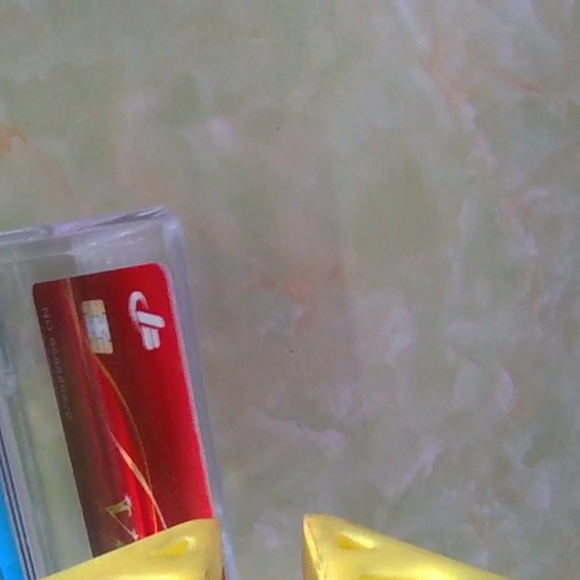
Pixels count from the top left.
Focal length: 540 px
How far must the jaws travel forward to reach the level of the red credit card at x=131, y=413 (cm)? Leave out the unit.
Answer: 1.6
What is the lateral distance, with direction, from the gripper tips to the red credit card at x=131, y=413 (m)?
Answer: left: 0.025
